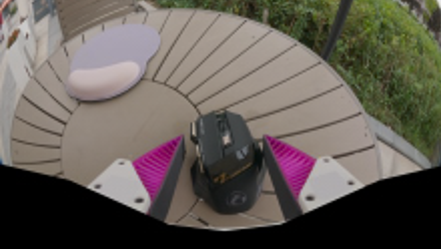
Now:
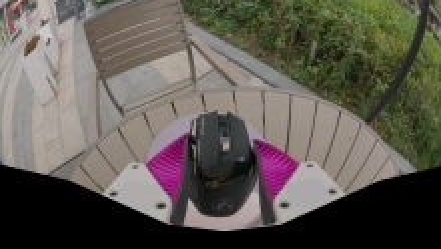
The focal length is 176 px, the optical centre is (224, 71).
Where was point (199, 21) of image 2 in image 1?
[160, 3]
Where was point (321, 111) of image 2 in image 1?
[224, 21]
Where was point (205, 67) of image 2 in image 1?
hidden
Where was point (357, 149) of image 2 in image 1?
[265, 48]
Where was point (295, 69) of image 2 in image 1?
hidden
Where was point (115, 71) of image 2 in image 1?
[75, 34]
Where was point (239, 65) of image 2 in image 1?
hidden
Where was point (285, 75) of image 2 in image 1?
hidden
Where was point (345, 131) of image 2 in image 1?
[249, 34]
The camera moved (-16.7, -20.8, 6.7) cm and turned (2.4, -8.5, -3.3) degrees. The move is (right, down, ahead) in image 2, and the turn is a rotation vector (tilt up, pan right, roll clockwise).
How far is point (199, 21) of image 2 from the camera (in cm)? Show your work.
Same point in image 1: (160, 3)
Lens distortion: too large to triangulate
Estimated depth ≈ 225.9 cm
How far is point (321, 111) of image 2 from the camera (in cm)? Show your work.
Same point in image 1: (224, 21)
Lens distortion: too large to triangulate
Estimated depth ≈ 37.6 cm
